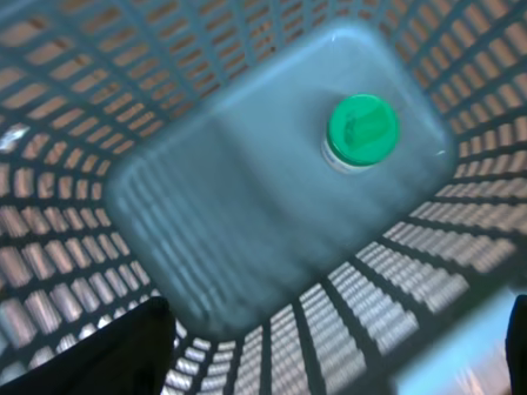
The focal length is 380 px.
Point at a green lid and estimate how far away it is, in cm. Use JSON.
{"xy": [362, 125], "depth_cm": 35.2}
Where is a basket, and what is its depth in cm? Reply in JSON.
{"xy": [146, 87], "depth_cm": 33.3}
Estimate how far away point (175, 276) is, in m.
0.406
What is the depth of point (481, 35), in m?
0.319
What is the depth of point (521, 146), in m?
0.329
